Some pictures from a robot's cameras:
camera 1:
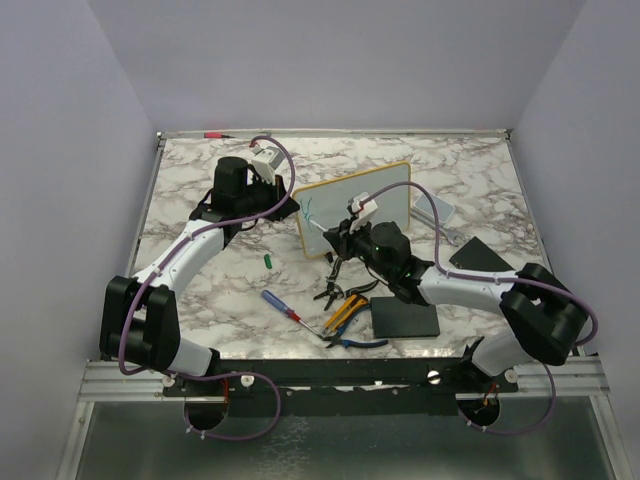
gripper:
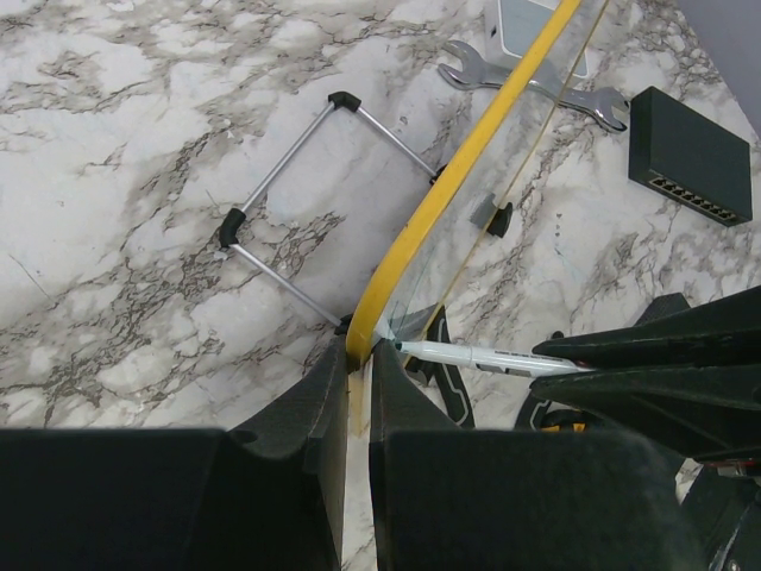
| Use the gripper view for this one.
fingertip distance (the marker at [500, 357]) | 7 cm |
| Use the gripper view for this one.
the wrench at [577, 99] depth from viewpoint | 46 cm |
